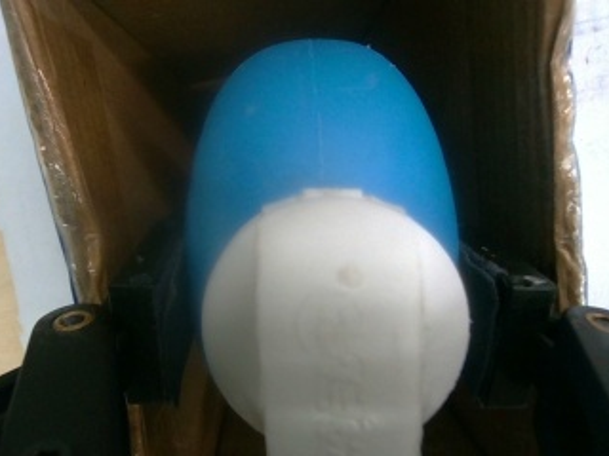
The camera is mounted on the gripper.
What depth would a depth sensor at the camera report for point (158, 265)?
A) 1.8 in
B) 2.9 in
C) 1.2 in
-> B
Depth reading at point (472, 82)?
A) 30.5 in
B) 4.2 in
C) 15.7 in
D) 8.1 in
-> B
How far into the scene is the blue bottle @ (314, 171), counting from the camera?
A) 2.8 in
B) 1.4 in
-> A
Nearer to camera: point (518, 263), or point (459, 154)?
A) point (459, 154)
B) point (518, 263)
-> B
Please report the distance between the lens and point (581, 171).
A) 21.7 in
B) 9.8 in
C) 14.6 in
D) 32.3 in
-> B
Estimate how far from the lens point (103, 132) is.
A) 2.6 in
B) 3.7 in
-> B
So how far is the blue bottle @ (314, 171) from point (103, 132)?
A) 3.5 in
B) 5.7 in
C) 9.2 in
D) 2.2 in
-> D
